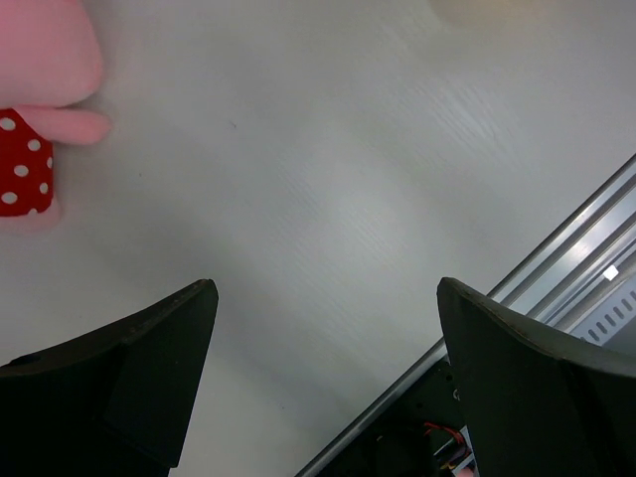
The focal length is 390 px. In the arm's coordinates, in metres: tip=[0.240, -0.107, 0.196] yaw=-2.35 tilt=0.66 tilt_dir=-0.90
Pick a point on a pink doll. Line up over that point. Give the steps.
Pink doll: pixel (50, 49)
Going straight down, the gripper lands at: (308, 214)
Error right in the image ≈ -0.156 m
Error up in the image ≈ 0.113 m
Image right, in the arm's axes = (cos(yaw), sin(yaw)) = (cos(-2.35), sin(-2.35)) = (-0.703, -0.711)
Image up, in the arm's axes = (-sin(yaw), cos(yaw)) = (0.711, -0.703)
Move = error right × image right + error up × image up = -0.156 × (-0.703, -0.711) + 0.113 × (0.711, -0.703) = (0.190, 0.031) m
Target = tip + move = (0.240, -0.107) + (0.190, 0.031) = (0.430, -0.076) m
Length of the move = √(0.190² + 0.031²) = 0.193 m
Already lined up (within 0.02 m)? 0.193 ≥ 0.02, so no
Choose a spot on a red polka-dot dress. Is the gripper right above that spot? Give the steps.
Red polka-dot dress: pixel (25, 151)
Going straight down, the gripper lands at: (308, 214)
Error right in the image ≈ -0.190 m
Error up in the image ≈ 0.054 m
Image right, in the arm's axes = (cos(yaw), sin(yaw)) = (cos(-2.35), sin(-2.35)) = (-0.703, -0.711)
Image up, in the arm's axes = (-sin(yaw), cos(yaw)) = (0.711, -0.703)
Move = error right × image right + error up × image up = -0.190 × (-0.703, -0.711) + 0.054 × (0.711, -0.703) = (0.172, 0.097) m
Target = tip + move = (0.240, -0.107) + (0.172, 0.097) = (0.412, -0.010) m
Length of the move = √(0.172² + 0.097²) = 0.197 m
Lined up (within 0.02 m)? 0.197 ≥ 0.02, so no
